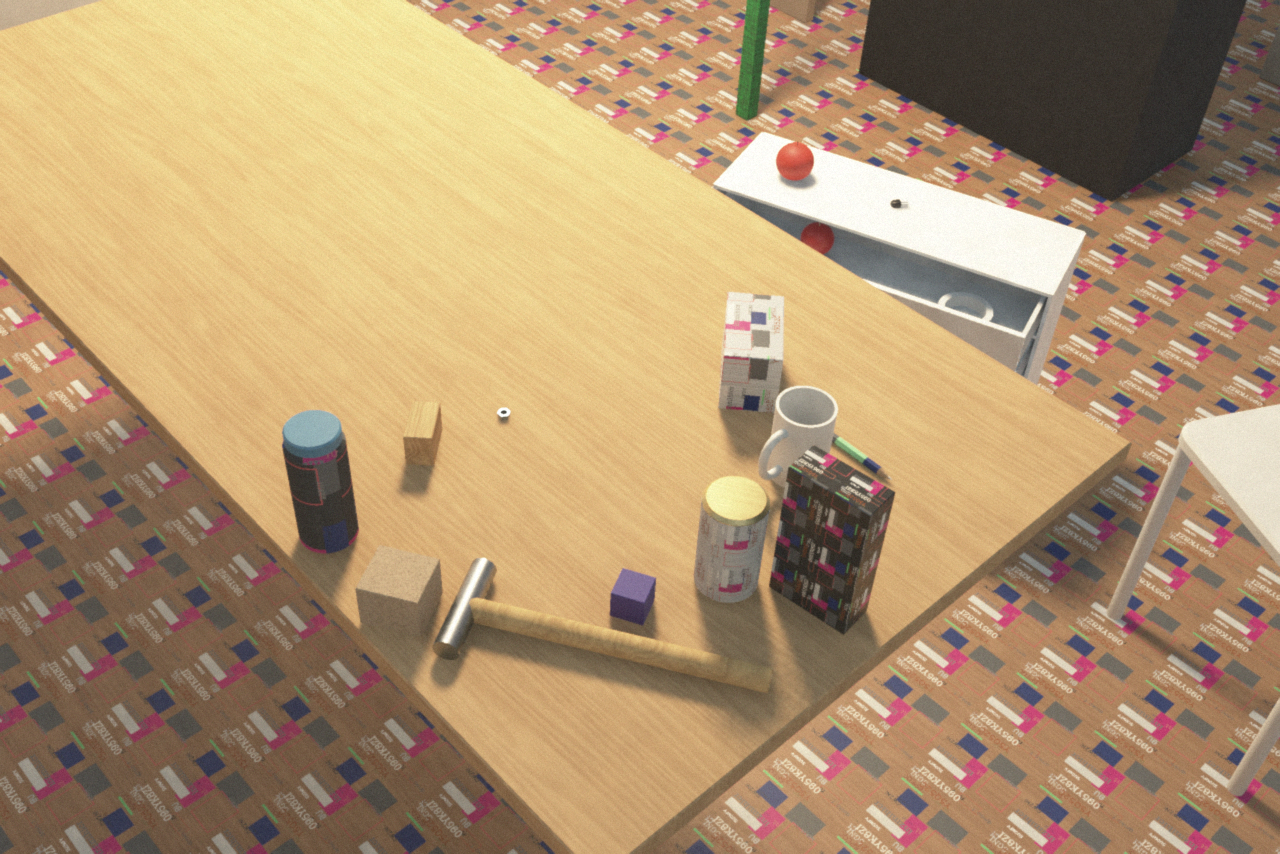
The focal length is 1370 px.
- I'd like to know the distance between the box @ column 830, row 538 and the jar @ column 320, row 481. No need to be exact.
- About 0.5 m
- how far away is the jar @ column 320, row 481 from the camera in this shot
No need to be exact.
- About 1.3 m
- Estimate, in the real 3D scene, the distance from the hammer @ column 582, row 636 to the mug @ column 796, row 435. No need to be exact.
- About 0.3 m
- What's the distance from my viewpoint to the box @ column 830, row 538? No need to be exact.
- About 1.3 m
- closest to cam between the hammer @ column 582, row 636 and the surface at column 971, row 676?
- The hammer @ column 582, row 636
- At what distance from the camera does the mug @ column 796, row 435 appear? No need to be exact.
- About 1.4 m
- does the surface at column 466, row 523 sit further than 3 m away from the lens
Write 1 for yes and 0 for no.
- 0
